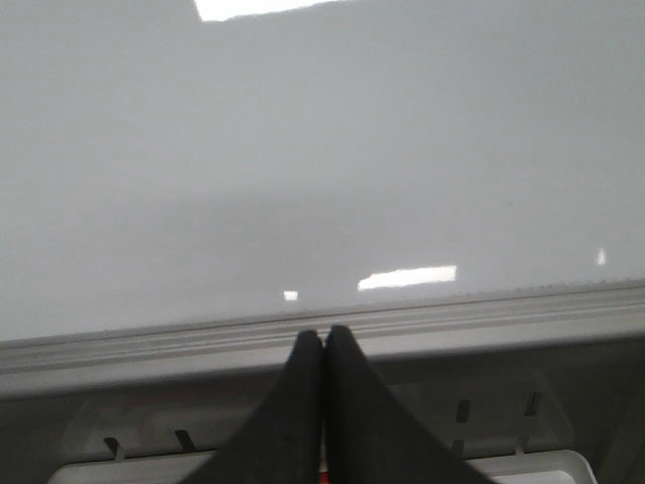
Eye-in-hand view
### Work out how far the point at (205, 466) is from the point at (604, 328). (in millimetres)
156

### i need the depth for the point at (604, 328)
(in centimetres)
17.3

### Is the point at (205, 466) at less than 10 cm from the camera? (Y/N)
Y.

